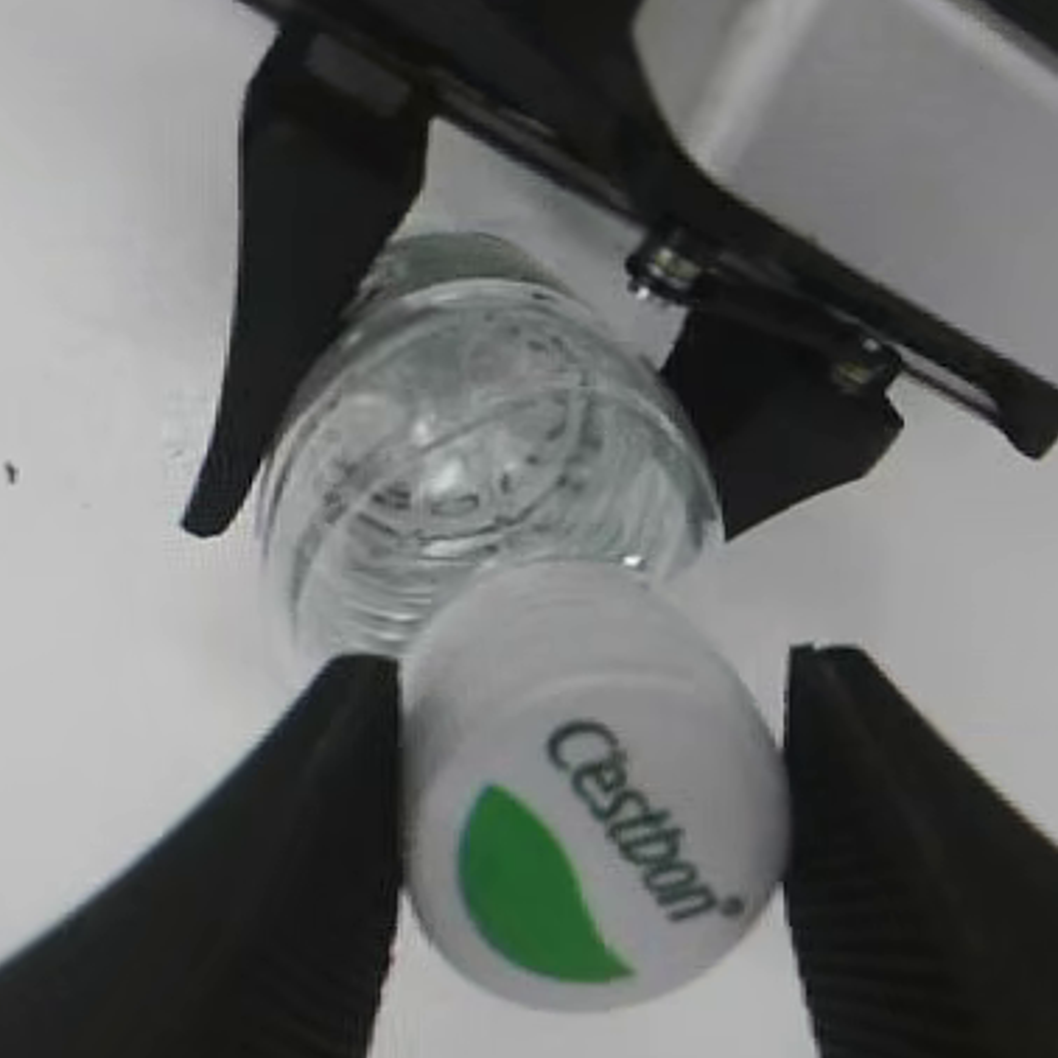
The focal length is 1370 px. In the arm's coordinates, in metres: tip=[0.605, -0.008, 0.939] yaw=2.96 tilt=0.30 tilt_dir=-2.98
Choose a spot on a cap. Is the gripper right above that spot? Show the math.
Cap: pixel (589, 827)
Going straight down, the gripper lands at: (604, 760)
Offset right in the image ≈ -0.007 m
Offset up in the image ≈ 0.005 m, after correcting for the viewing angle (in raw pixels, the point is below the landing spot)
Image right, in the arm's axes = (cos(yaw), sin(yaw)) = (cos(2.96), sin(2.96)) = (-0.984, 0.181)
Image up, in the arm's axes = (-sin(yaw), cos(yaw)) = (-0.181, -0.984)
Move = offset right × image right + offset up × image up = -0.007 × (-0.984, 0.181) + 0.005 × (-0.181, -0.984) = (0.006, -0.006) m
New position = tip + move = (0.605, -0.008) + (0.006, -0.006) = (0.611, -0.014) m
Length of the move = √(0.006² + (-0.006)²) = 0.008 m
Lined up (within 0.02 m)? 0.008 < 0.02, so yes
